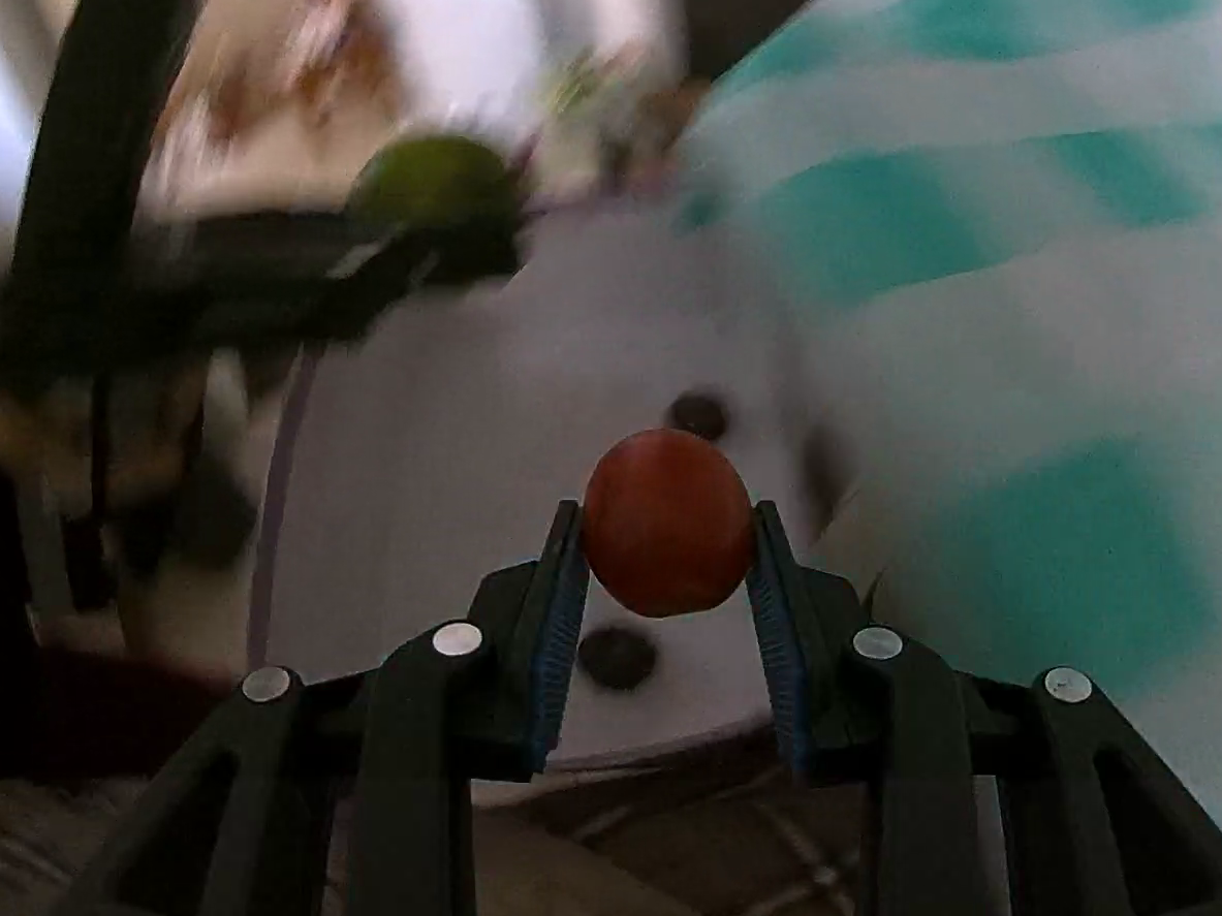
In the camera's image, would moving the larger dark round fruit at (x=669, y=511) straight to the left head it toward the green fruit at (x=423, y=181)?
Yes.

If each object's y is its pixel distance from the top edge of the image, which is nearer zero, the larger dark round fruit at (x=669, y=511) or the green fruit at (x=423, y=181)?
The green fruit.

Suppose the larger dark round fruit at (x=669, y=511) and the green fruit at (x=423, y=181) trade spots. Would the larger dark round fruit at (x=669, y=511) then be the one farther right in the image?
No.

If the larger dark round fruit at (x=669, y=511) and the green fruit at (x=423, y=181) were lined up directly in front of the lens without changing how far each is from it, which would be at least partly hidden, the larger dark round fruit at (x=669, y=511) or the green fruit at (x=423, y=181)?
The green fruit.

